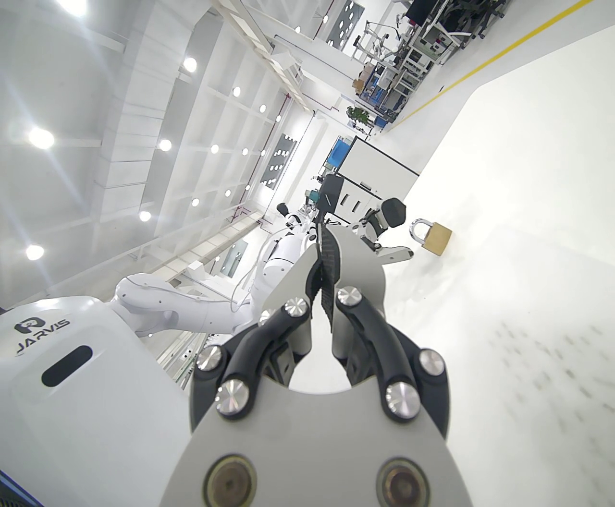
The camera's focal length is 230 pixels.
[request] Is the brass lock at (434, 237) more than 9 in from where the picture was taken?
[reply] yes
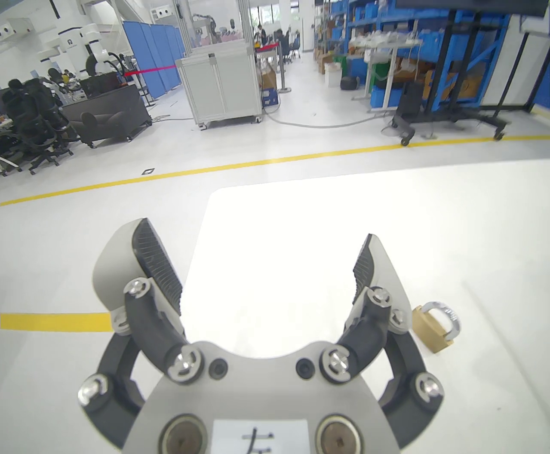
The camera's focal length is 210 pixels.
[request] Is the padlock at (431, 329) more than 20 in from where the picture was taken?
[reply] no
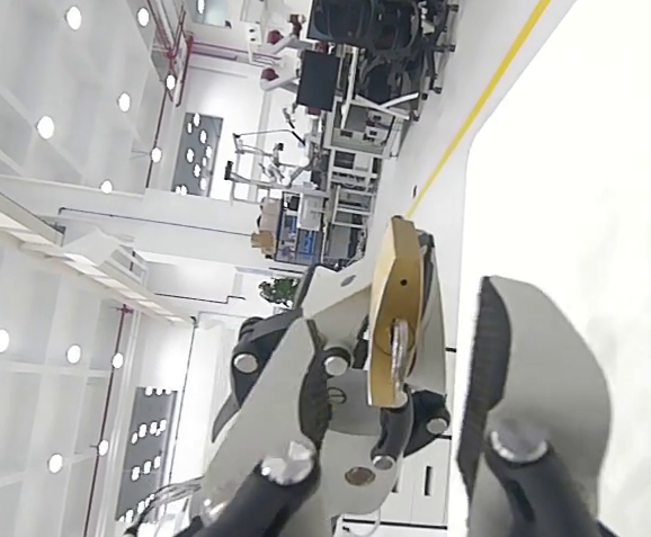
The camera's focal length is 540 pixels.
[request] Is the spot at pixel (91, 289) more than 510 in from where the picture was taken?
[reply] no
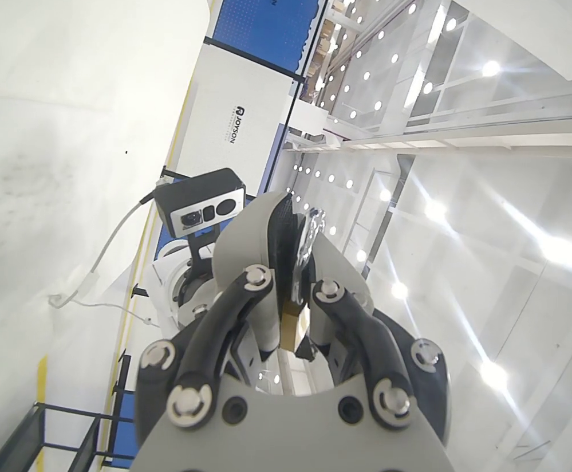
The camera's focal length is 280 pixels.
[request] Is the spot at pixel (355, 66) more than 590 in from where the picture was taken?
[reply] no
